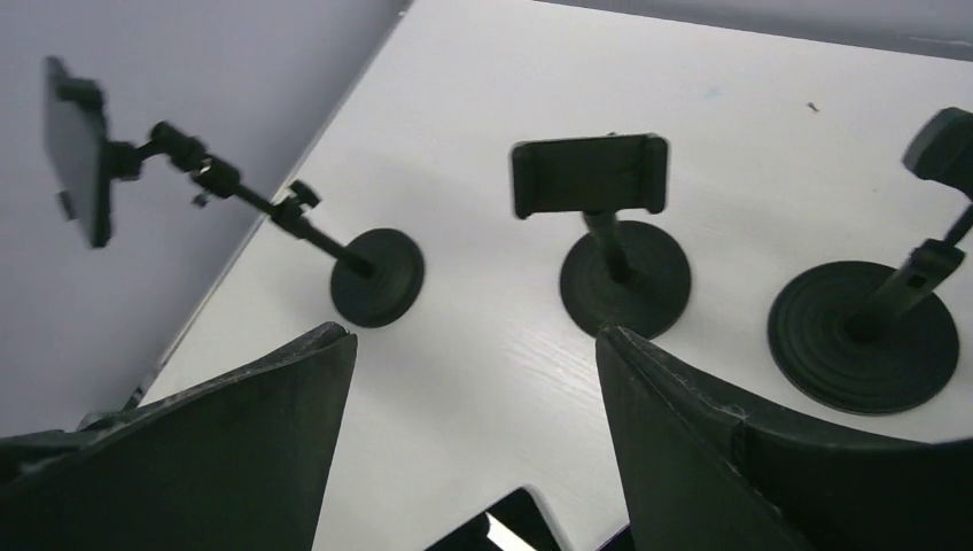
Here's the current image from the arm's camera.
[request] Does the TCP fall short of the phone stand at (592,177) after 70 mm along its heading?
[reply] yes
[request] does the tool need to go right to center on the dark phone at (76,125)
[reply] no
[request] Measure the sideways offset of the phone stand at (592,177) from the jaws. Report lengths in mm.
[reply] 55 right
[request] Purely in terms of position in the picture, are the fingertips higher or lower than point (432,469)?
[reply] higher
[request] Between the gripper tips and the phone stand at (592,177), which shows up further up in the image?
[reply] the phone stand at (592,177)
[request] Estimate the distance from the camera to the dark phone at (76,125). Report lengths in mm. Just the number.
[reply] 282
